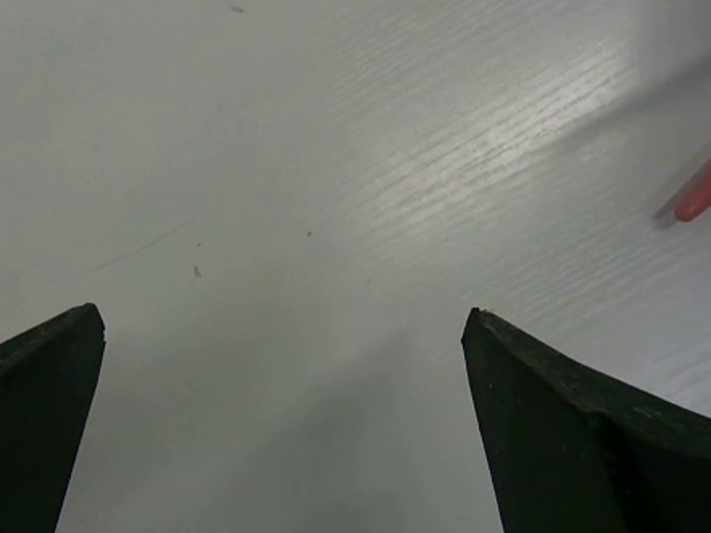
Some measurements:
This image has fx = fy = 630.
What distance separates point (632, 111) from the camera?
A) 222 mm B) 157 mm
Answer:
A
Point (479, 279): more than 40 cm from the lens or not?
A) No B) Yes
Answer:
A
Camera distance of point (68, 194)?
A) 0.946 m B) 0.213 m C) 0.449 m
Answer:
B
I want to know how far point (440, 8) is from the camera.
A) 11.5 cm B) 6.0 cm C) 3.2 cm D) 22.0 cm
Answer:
D
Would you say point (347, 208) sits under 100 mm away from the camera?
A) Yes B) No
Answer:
B
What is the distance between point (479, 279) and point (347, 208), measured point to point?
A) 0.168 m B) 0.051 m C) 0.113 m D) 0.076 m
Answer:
B
